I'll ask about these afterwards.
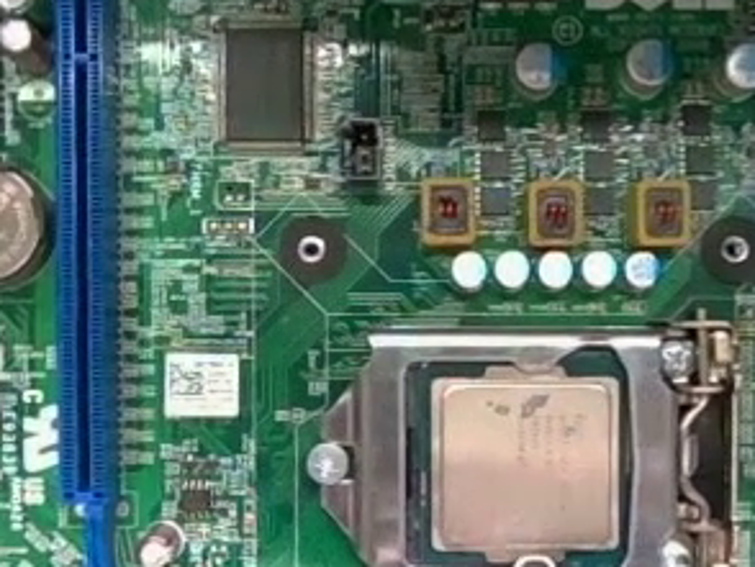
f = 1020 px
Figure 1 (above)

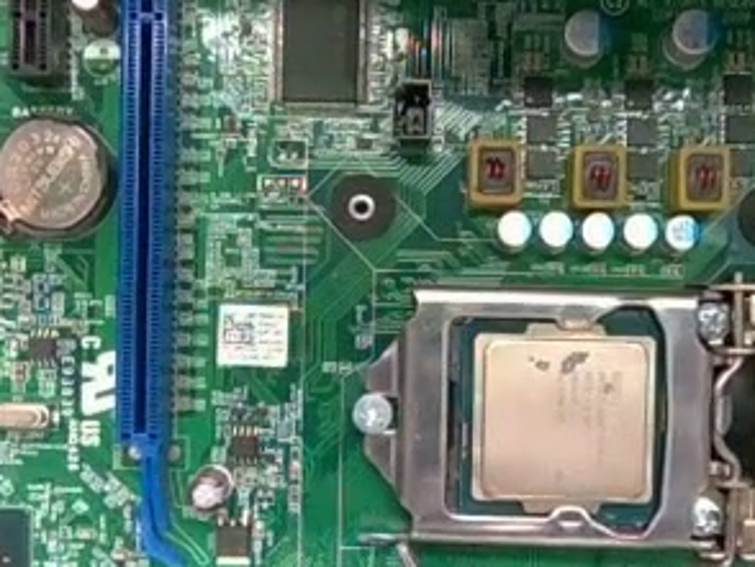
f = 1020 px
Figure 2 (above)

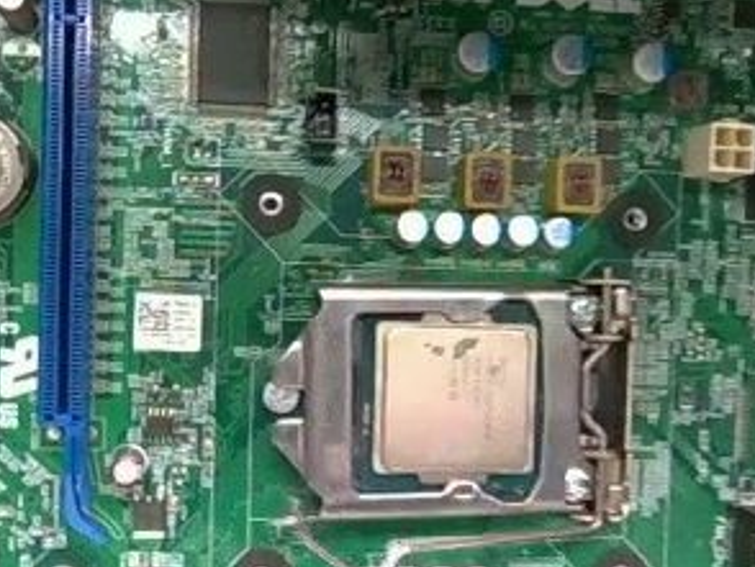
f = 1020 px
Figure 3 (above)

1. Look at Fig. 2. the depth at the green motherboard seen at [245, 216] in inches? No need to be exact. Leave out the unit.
7
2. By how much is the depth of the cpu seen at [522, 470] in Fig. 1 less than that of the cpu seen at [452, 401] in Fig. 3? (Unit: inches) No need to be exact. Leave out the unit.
1
